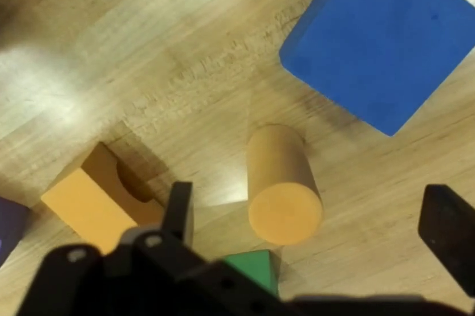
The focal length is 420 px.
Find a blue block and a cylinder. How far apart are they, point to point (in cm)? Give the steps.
Blue block: pixel (386, 32), depth ~ 20.5 cm
Cylinder: pixel (284, 200), depth ~ 20.6 cm
Difference across the image ~ 9.6 cm
Depth difference = 20.6 - 20.5 = 0.1 cm
Straight-line distance = sqrt(difference across the image**2 + depth difference**2) = sqrt(9.6**2 + 0.1**2) = 9.6 cm
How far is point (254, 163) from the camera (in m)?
0.24
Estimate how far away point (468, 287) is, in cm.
13.0
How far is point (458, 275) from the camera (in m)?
0.14
